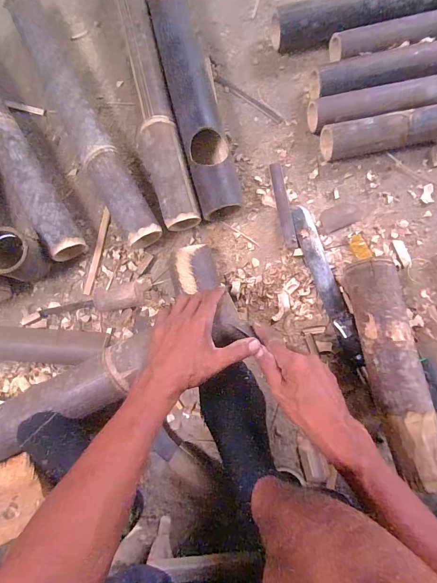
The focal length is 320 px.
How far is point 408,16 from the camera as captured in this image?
559mm

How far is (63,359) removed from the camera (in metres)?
0.57

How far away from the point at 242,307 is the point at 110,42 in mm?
592

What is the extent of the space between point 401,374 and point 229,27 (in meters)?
0.69

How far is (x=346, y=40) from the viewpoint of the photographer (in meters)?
0.57

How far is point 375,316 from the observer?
48.6 cm

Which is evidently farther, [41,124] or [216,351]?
[41,124]

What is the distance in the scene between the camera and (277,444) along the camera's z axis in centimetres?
55.4

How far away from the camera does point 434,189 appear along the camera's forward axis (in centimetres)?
60.1

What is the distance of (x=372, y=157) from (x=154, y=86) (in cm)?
41.4

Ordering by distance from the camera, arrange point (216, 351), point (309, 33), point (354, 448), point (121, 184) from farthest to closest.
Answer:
point (309, 33), point (121, 184), point (216, 351), point (354, 448)

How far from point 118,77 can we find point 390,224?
0.60 metres

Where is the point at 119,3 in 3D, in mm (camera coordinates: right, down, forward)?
(-179, -524, 559)

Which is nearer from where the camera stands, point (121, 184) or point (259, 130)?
point (121, 184)

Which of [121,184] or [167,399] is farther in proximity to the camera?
[121,184]

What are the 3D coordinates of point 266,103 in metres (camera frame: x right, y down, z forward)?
(0.093, -0.363, 0.610)

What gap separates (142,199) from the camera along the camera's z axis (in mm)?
546

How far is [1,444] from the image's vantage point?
0.47 meters

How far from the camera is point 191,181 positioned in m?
0.55

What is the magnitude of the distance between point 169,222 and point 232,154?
0.19 metres

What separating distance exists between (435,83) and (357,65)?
0.13 m

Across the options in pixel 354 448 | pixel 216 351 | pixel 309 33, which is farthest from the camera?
pixel 309 33

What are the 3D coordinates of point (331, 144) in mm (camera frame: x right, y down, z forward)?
(198, -258, 559)
